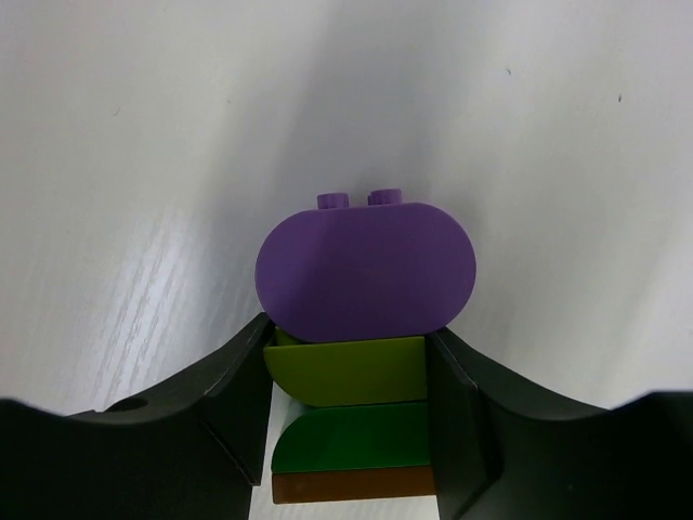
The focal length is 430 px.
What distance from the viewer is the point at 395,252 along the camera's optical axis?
117 mm

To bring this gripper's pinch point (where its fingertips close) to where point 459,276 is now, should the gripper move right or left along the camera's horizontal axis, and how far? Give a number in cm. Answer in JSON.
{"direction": "right", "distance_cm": 3.2}

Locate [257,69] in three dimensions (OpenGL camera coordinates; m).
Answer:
(-0.033, 0.067, -0.145)

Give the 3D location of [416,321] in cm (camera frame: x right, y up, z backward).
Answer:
(1.7, -1.6, -12.0)

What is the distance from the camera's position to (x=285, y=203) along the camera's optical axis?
0.490ft

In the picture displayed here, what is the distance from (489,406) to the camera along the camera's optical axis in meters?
0.075

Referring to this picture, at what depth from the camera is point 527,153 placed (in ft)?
0.489

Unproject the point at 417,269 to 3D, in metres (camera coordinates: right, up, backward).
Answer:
(0.017, -0.001, -0.118)

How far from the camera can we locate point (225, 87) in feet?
0.477

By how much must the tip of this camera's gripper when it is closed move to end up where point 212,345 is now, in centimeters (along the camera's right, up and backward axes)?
(-4.8, -0.7, -0.4)

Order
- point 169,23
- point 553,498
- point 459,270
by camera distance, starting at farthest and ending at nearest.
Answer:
point 169,23
point 459,270
point 553,498

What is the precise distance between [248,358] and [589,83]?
0.145m

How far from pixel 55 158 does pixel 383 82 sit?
117 millimetres

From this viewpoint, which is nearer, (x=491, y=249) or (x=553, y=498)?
(x=553, y=498)

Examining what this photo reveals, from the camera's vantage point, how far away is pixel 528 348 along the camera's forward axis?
0.155 m

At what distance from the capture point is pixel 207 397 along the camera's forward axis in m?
0.080

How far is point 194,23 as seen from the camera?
0.144 m

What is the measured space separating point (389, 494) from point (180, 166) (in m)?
0.126

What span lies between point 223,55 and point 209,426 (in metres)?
0.123

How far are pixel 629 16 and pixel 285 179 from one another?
13.1cm

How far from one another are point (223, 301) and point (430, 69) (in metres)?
0.109

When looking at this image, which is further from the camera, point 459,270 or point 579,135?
point 579,135

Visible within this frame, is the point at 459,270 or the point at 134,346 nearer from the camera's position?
the point at 459,270

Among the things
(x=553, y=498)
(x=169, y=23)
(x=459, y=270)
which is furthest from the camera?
(x=169, y=23)

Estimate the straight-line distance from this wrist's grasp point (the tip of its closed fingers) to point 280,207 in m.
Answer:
0.048

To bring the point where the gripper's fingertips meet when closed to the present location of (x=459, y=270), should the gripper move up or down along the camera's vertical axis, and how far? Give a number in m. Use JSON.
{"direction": "up", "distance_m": 0.020}

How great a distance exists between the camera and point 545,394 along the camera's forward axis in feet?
0.269
